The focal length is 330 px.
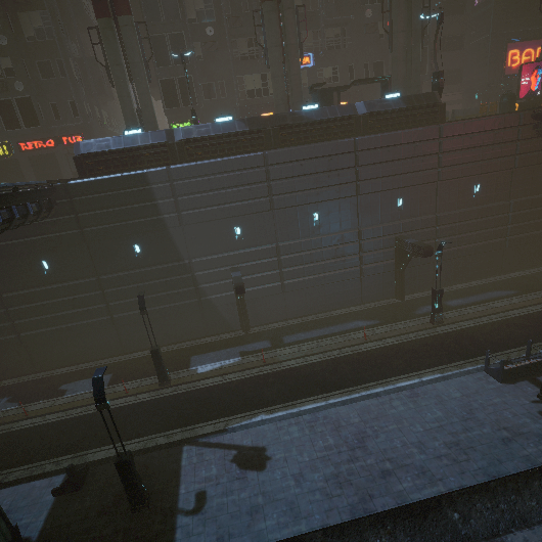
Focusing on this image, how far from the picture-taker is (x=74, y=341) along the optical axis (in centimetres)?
2217

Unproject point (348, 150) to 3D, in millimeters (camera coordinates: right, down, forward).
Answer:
(4991, -7778, 21634)

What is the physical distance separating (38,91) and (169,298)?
20957 millimetres

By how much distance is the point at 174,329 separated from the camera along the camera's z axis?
2327 centimetres

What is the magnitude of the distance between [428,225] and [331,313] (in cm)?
957

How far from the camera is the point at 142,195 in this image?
66.0ft

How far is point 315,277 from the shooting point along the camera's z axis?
23.9 m

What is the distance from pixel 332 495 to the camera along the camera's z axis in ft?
37.7

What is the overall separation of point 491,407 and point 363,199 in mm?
14333

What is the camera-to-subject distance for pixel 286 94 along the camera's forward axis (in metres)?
24.0

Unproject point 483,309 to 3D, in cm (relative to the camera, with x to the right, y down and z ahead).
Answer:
(1432, 263, 2230)

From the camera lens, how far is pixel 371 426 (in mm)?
14150

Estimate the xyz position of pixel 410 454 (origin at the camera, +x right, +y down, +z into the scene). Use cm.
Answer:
(544, 719, 1265)

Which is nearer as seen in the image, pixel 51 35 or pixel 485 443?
pixel 485 443

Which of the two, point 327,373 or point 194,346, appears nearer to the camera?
point 327,373

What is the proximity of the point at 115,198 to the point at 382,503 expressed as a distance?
20207 mm

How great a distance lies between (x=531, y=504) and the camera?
11.1 metres

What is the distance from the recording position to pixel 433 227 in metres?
24.7

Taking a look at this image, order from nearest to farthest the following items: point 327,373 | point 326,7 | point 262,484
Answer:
point 262,484 < point 327,373 < point 326,7

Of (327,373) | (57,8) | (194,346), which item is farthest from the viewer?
(57,8)

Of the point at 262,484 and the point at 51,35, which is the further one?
the point at 51,35

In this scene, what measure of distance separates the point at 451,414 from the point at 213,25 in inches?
1280

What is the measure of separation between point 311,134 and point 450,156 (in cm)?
994
